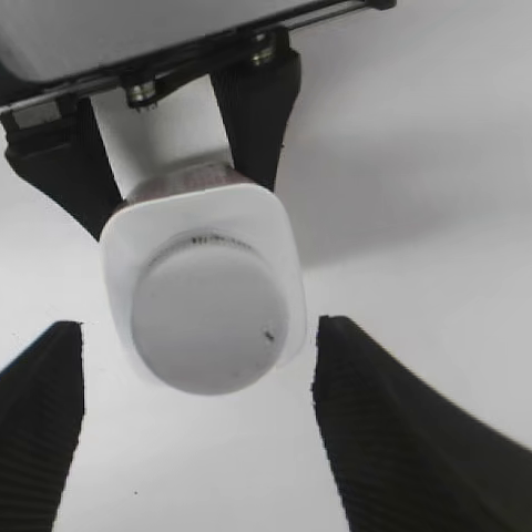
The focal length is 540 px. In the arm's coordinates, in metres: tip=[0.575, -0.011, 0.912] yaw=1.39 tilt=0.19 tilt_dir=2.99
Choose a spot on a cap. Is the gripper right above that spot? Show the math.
Cap: pixel (205, 316)
Spot straight below the gripper: (202, 341)
Error right in the picture ~ 0.001 m
Error up in the picture ~ 0.006 m
Picture right, in the arm's axes = (cos(yaw), sin(yaw)) = (cos(1.39), sin(1.39)) = (0.180, 0.984)
Picture up, in the arm's axes = (-sin(yaw), cos(yaw)) = (-0.984, 0.180)
Move = error right * picture right + error up * picture up = 0.001 * (0.180, 0.984) + 0.006 * (-0.984, 0.180) = (-0.006, 0.002) m
Goal = tip + move = (0.575, -0.011) + (-0.006, 0.002) = (0.569, -0.009) m
Distance to move = sqrt((-0.006)**2 + 0.002**2) = 0.006 m
Lined up (within 0.02 m)? 0.006 < 0.02, so yes
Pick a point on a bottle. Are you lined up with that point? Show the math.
Bottle: pixel (277, 237)
Spot straight below the gripper: (202, 341)
Error right in the picture ~ 0.022 m
Error up in the picture ~ 0.019 m
Picture right, in the arm's axes = (cos(yaw), sin(yaw)) = (cos(1.39), sin(1.39)) = (0.180, 0.984)
Picture up, in the arm's axes = (-sin(yaw), cos(yaw)) = (-0.984, 0.180)
Move = error right * picture right + error up * picture up = 0.022 * (0.180, 0.984) + 0.019 * (-0.984, 0.180) = (-0.015, 0.025) m
Goal = tip + move = (0.575, -0.011) + (-0.015, 0.025) = (0.560, 0.014) m
Distance to move = sqrt((-0.015)**2 + 0.025**2) = 0.029 m
Lined up (within 0.02 m)? 0.029 >= 0.02, so no
